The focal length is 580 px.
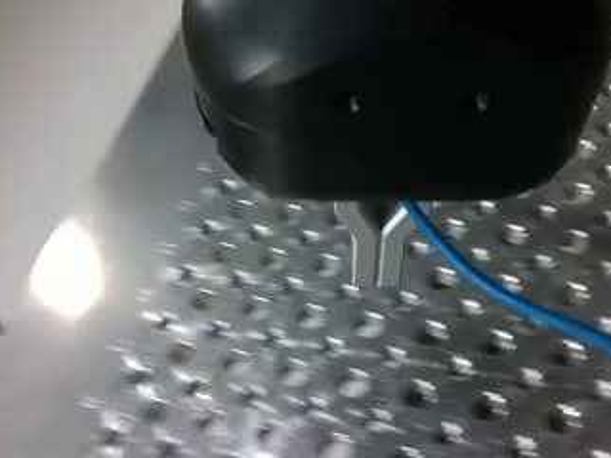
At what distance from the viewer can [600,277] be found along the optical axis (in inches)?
7.09

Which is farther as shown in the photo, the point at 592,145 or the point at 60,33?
the point at 60,33

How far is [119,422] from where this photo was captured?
0.616ft

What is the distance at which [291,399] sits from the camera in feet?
0.589

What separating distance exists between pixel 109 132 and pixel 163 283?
9.2 centimetres

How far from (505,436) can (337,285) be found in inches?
2.82

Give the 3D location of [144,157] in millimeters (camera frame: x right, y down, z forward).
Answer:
(-69, -31, 255)

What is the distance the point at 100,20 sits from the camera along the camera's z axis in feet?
1.072

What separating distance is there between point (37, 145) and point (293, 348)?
167 millimetres

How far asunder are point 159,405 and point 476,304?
107 mm

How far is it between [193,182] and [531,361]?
146 millimetres

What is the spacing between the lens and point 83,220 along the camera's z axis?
24.2cm

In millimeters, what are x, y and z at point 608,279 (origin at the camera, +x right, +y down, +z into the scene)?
(95, 16, 179)

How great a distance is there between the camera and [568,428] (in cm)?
15.8

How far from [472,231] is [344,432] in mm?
81

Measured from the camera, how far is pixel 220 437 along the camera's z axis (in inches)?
6.98

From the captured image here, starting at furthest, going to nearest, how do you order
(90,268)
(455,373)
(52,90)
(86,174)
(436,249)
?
(52,90)
(86,174)
(90,268)
(436,249)
(455,373)

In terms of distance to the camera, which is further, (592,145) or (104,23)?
(104,23)

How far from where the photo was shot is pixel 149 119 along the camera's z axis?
0.269 meters

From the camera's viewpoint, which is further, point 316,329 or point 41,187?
point 41,187

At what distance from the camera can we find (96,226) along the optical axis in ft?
0.783

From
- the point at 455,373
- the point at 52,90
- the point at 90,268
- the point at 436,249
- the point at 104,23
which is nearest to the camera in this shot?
the point at 455,373

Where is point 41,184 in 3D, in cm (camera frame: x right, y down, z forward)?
(-11.5, -1.9, 26.1)
